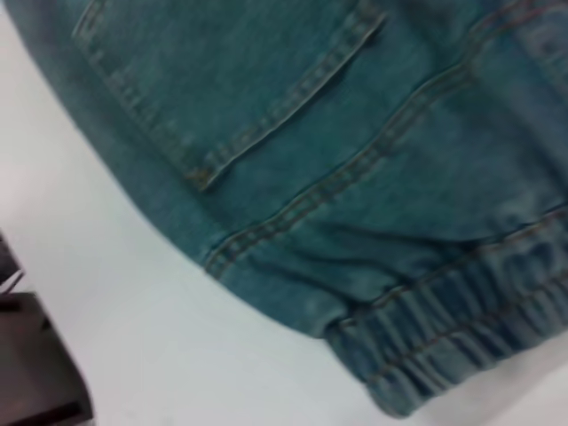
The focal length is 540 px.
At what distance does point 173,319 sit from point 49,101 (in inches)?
5.66

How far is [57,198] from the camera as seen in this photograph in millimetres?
299

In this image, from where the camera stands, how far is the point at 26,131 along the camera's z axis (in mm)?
309

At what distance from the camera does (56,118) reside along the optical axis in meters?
0.302

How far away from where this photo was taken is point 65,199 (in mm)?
297

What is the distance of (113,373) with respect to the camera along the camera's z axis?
0.271 metres

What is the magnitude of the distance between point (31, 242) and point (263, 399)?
157mm

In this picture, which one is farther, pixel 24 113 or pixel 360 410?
pixel 24 113

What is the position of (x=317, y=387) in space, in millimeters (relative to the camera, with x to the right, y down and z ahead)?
(12, 78, 243)

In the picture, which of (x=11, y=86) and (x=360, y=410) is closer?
(x=360, y=410)

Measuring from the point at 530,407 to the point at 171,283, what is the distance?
16.9 centimetres

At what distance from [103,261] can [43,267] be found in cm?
3.9

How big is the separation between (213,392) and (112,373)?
0.056 meters

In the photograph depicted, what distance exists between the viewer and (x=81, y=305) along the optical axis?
282mm

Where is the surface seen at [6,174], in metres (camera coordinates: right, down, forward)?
(-0.161, -0.023, 0.310)

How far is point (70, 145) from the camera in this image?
298 mm

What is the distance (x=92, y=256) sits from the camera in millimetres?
285

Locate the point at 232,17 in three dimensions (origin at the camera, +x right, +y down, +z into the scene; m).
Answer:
(-0.028, -0.097, 0.266)

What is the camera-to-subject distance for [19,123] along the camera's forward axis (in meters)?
0.311

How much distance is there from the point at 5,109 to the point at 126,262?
0.122 metres
